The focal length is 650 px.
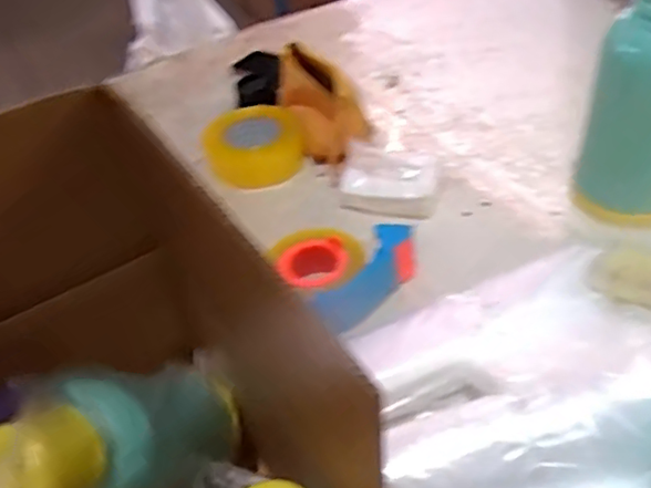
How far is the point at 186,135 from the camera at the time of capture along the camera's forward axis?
3.669 ft

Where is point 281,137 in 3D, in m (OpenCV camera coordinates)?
(-0.060, -0.148, 0.934)

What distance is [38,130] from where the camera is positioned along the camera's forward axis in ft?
1.937

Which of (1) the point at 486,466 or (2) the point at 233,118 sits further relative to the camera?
(2) the point at 233,118

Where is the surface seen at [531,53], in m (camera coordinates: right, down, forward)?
(0.350, -0.321, 1.106)

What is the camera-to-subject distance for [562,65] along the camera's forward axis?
1.053m

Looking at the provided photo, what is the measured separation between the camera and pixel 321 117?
913 millimetres

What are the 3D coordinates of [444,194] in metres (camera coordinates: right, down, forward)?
(0.154, -0.063, 0.837)

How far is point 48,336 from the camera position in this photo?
27.92 inches

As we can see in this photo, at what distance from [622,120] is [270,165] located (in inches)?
18.21

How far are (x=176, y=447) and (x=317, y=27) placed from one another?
90.8 cm

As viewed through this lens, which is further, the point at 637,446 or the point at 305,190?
the point at 305,190

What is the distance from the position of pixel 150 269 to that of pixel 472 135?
0.502 meters

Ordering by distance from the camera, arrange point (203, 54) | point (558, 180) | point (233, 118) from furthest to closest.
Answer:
1. point (203, 54)
2. point (233, 118)
3. point (558, 180)

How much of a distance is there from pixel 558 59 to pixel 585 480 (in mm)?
781

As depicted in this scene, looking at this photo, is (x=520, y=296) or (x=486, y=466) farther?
(x=520, y=296)

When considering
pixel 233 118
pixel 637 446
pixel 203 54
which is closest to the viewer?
pixel 637 446

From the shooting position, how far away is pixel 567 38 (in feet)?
3.723

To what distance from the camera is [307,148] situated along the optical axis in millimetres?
923

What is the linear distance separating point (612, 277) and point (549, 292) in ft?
0.207

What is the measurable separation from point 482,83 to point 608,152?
0.372 m

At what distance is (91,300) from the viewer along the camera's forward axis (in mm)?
722

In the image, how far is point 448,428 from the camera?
0.516 meters
